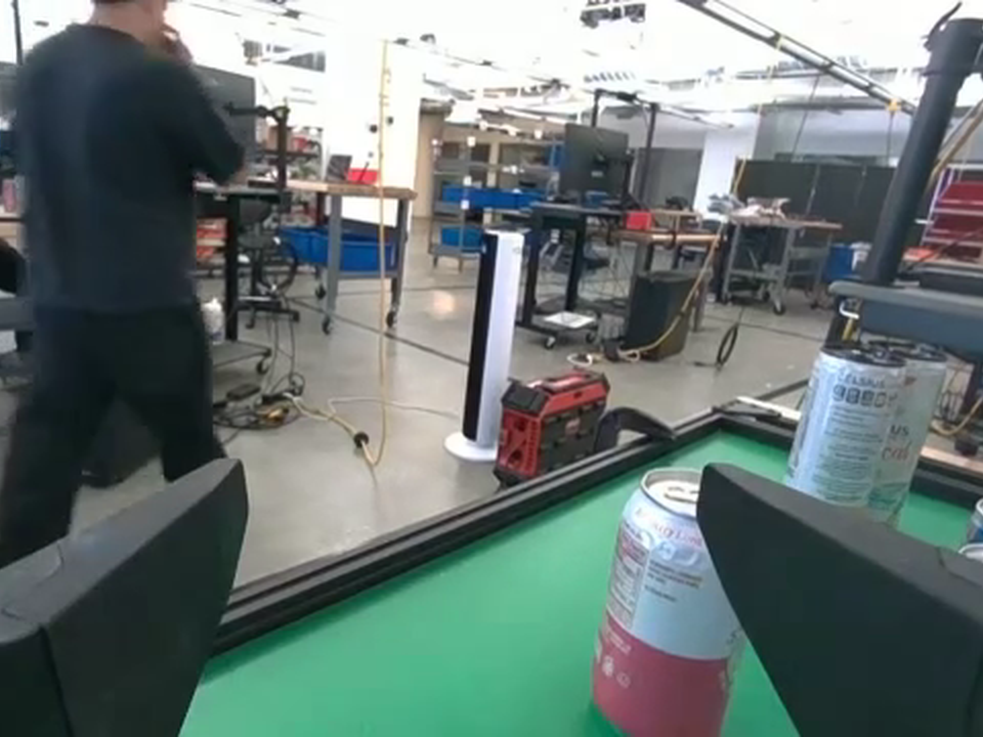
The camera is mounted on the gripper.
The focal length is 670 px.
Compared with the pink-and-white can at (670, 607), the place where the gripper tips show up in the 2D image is higher.
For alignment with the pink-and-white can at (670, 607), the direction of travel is right.
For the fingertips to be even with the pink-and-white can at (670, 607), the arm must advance 13.4 cm.
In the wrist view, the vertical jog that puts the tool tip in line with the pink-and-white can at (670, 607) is 13.4 cm down.
